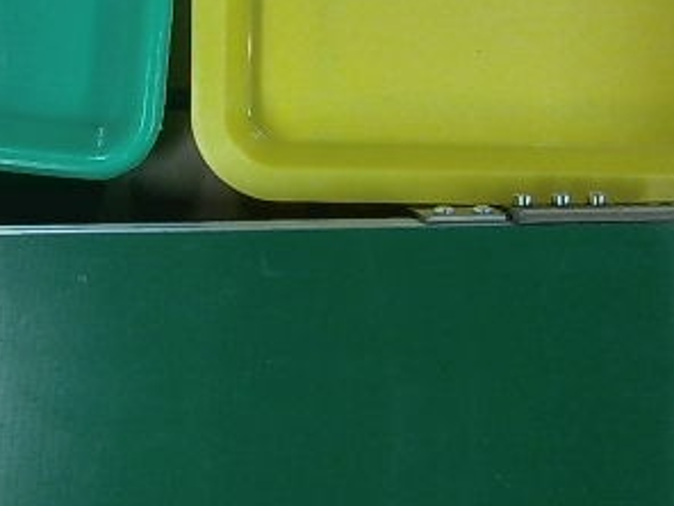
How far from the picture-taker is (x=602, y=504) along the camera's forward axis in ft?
1.39

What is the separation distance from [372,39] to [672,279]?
160 mm

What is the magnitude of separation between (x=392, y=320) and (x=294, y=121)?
4.21 inches

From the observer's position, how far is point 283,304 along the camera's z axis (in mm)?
406

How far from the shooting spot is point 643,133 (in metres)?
0.47

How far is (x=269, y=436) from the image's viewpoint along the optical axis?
0.41 meters

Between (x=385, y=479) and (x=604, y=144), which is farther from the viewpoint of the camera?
(x=604, y=144)

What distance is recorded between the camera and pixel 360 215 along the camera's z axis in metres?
0.46

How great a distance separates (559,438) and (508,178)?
106 mm

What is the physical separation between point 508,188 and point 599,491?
125 mm

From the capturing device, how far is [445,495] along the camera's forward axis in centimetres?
42.1

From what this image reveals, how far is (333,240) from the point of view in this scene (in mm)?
403

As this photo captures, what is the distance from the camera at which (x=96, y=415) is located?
40.9 centimetres

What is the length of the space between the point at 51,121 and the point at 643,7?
0.27 m

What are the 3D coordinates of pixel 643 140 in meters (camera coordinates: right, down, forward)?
(0.136, -0.051, 0.474)

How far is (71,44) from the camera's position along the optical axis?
1.482 ft

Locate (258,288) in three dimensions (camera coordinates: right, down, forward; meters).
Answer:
(-0.030, 0.013, 0.404)

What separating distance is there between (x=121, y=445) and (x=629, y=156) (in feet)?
0.81

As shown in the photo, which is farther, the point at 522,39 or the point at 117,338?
the point at 522,39

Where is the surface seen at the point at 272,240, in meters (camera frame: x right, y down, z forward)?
(-0.025, -0.005, 0.402)
